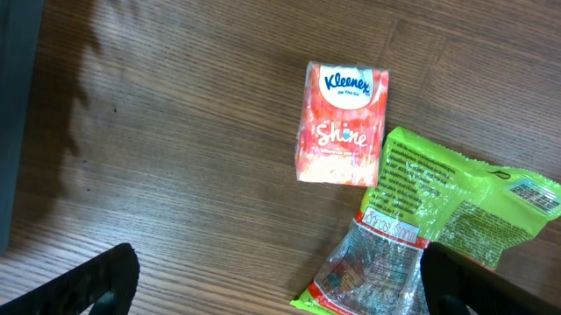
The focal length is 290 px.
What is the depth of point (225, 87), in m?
0.20
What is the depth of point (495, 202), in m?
0.21
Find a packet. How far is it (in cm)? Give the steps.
Pixel: (345, 90)
Edges: (335, 182), (348, 66)
Size in pixels = √((348 - 335)² + (182 - 66)²) = 117 px
Actual size ≈ 7.2 cm
Depth = focal length × actual size / size in pixels = 290 × 7.2 / 117 = 17.8 cm
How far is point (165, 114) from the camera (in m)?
0.20
